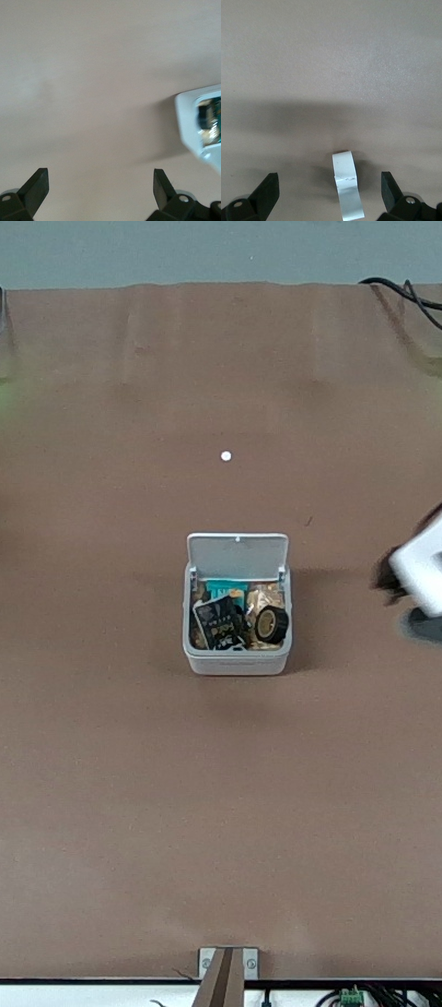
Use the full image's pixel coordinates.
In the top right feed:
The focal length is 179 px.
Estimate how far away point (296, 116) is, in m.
0.17
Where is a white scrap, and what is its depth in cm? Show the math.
Position in the image: (347, 191)
Opposite edges: (336, 188), (357, 184)
Apparent span = √((357 - 336)² + (188 - 184)²) = 21 px
Physical span ≈ 1.8 cm
Depth = focal length · physical span / apparent span = 179 · 1.8 / 21 = 15.3 cm
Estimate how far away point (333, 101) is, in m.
0.16
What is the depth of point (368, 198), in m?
0.17
